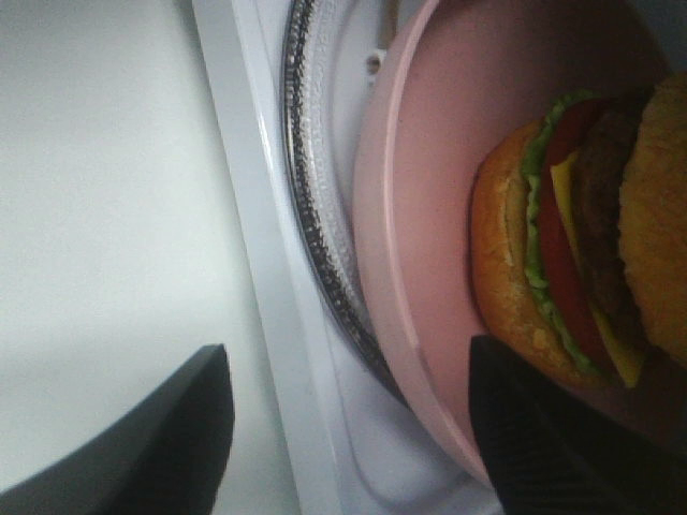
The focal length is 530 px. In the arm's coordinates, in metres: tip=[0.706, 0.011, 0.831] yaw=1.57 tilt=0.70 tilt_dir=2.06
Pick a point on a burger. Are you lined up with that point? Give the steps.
Burger: pixel (579, 259)
Going straight down, the gripper lands at: (189, 313)
Offset right in the picture ≈ 0.099 m
Offset up in the picture ≈ 0.022 m
Picture right, in the arm's axes = (cos(yaw), sin(yaw)) = (cos(1.57), sin(1.57)) = (0.001, 1.000)
Picture up, in the arm's axes = (-sin(yaw), cos(yaw)) = (-1.000, 0.001)
Move = offset right × picture right + offset up × picture up = 0.099 × (0.001, 1.000) + 0.022 × (-1.000, 0.001) = (-0.022, 0.099) m
Goal = tip + move = (0.706, 0.011) + (-0.022, 0.099) = (0.684, 0.110) m
Distance to move = √((-0.022)² + 0.099²) = 0.101 m
Lined up (within 0.02 m)? 0.101 ≥ 0.02, so no
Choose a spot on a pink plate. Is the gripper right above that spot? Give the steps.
Pink plate: pixel (429, 214)
Going straight down, the gripper lands at: (189, 313)
Offset right in the picture ≈ 0.076 m
Offset up in the picture ≈ 0.036 m
Picture right, in the arm's axes = (cos(yaw), sin(yaw)) = (cos(1.57), sin(1.57)) = (0.001, 1.000)
Picture up, in the arm's axes = (-sin(yaw), cos(yaw)) = (-1.000, 0.001)
Move = offset right × picture right + offset up × picture up = 0.076 × (0.001, 1.000) + 0.036 × (-1.000, 0.001) = (-0.036, 0.076) m
Goal = tip + move = (0.706, 0.011) + (-0.036, 0.076) = (0.670, 0.087) m
Distance to move = √((-0.036)² + 0.076²) = 0.084 m
Lined up (within 0.02 m)? 0.084 ≥ 0.02, so no
